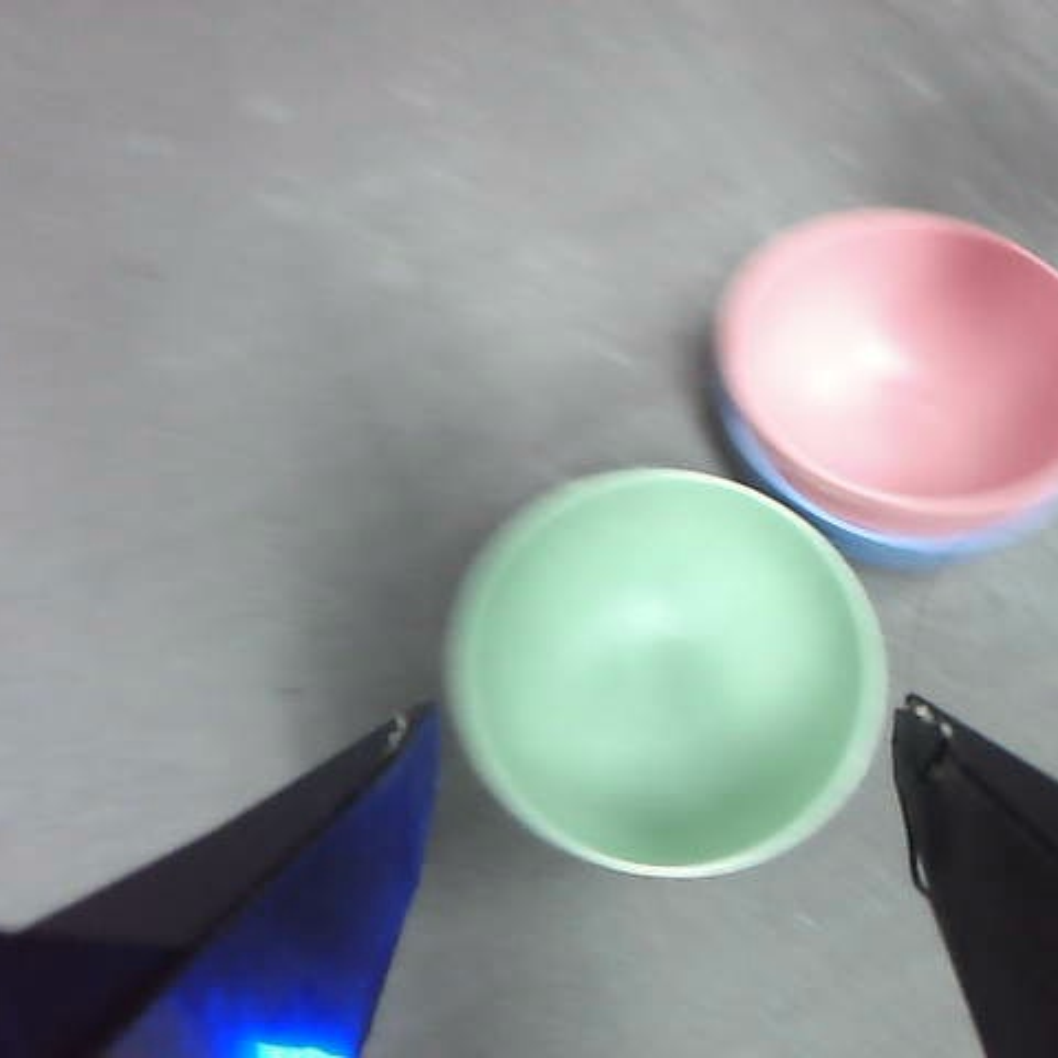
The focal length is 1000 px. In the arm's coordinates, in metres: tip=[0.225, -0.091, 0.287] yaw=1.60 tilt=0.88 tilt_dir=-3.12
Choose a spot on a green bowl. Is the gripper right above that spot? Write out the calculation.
Green bowl: at (668, 671)
Where the gripper would land: (671, 981)
Error right in the picture ≈ -0.001 m
Error up in the picture ≈ 0.119 m
Picture right, in the arm's axes = (cos(yaw), sin(yaw)) = (cos(1.60), sin(1.60)) = (-0.029, 1.000)
Picture up, in the arm's axes = (-sin(yaw), cos(yaw)) = (-1.000, -0.029)
Move = error right × picture right + error up × picture up = -0.001 × (-0.029, 1.000) + 0.119 × (-1.000, -0.029) = (-0.119, -0.004) m
New position = tip + move = (0.225, -0.091) + (-0.119, -0.004) = (0.106, -0.095) m
Length of the move = √((-0.119)² + (-0.004)²) = 0.119 m
Lined up (within 0.02 m)? 0.119 ≥ 0.02, so no
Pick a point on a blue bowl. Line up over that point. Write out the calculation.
Blue bowl: at (865, 545)
Where the gripper would land: (671, 981)
Error right in the picture ≈ 0.076 m
Error up in the picture ≈ 0.149 m
Picture right, in the arm's axes = (cos(yaw), sin(yaw)) = (cos(1.60), sin(1.60)) = (-0.029, 1.000)
Picture up, in the arm's axes = (-sin(yaw), cos(yaw)) = (-1.000, -0.029)
Move = error right × picture right + error up × picture up = 0.076 × (-0.029, 1.000) + 0.149 × (-1.000, -0.029) = (-0.151, 0.072) m
New position = tip + move = (0.225, -0.091) + (-0.151, 0.072) = (0.074, -0.019) m
Length of the move = √((-0.151)² + 0.072²) = 0.167 m
Already lined up (within 0.02 m)? 0.167 ≥ 0.02, so no
